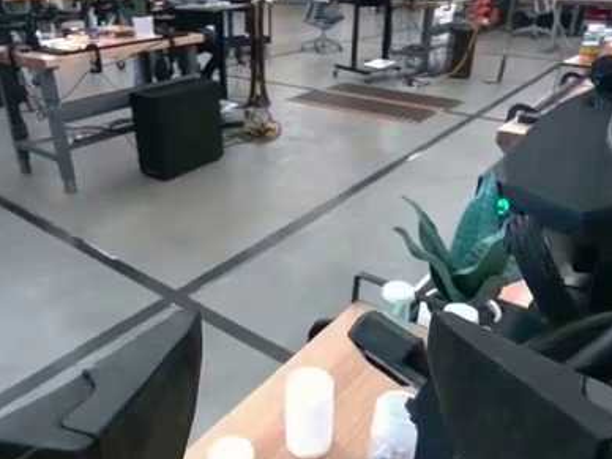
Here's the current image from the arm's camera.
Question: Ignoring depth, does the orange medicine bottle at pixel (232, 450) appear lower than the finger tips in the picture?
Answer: Yes

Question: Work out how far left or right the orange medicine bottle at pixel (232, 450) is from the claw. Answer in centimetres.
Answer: Left 3.8cm

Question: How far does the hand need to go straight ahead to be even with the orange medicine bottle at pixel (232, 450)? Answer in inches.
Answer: 5.5in

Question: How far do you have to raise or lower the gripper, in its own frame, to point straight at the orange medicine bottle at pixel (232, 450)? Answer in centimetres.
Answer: Down 15.6cm

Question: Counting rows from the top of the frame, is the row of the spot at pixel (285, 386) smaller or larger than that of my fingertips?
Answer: Larger

